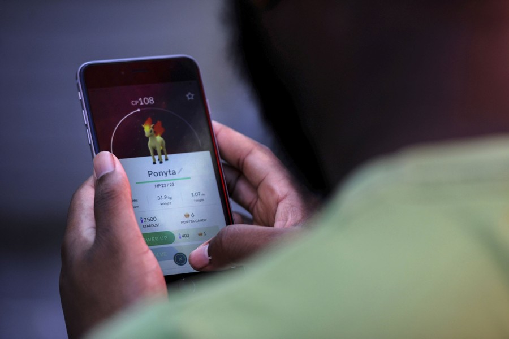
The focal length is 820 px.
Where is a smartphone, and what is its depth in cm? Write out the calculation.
Position in the image: (159, 150)
Edges: (125, 59), (195, 272)
Span in pixels = √((195 − 125)² + (272 − 59)²) = 224 px
Physical span ≈ 12.6 cm
Distance from the camera = focal length × physical span / span in pixels = 820 × 12.6 / 224 = 46.1 cm
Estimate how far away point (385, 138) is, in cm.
29.9
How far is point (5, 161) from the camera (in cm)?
58.3
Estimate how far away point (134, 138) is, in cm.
45.6
